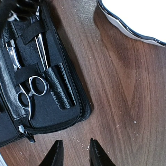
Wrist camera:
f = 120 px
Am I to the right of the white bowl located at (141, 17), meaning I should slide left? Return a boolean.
false
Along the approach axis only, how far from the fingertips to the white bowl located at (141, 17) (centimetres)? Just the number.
4.0
